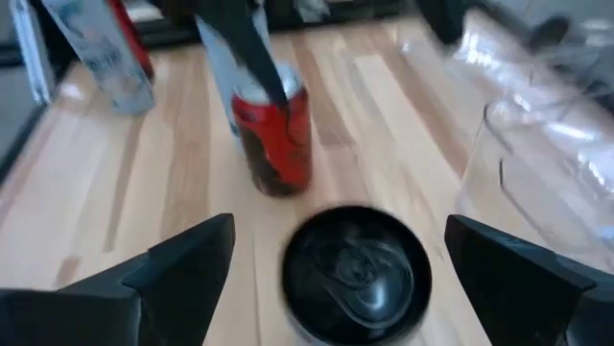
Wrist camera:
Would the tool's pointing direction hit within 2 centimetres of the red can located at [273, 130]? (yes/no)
no
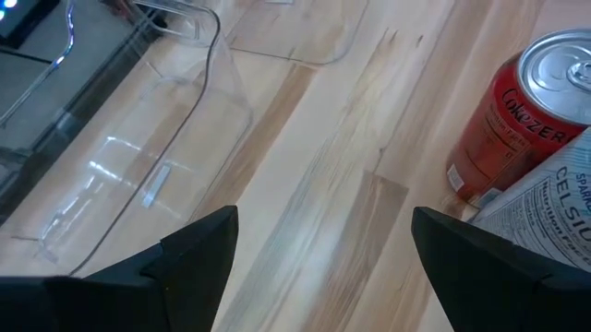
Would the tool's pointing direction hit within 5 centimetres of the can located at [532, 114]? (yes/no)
no
